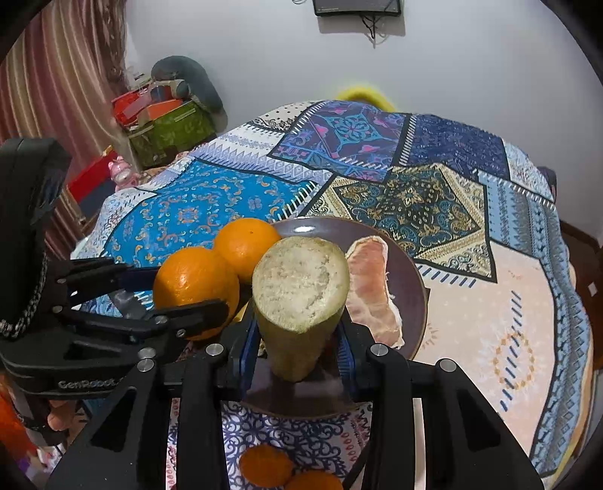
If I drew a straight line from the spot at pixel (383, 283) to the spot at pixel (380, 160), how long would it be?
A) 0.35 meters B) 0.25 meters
B)
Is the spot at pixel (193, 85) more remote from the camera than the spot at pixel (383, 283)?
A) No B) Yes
B)
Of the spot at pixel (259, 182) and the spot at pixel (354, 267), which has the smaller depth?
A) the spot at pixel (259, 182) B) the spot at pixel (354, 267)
B)
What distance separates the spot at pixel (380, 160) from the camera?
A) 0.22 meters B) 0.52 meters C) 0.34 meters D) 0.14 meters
C)
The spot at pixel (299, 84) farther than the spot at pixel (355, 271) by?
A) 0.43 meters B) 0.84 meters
B)
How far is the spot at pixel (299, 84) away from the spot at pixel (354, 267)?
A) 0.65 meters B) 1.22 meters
B)
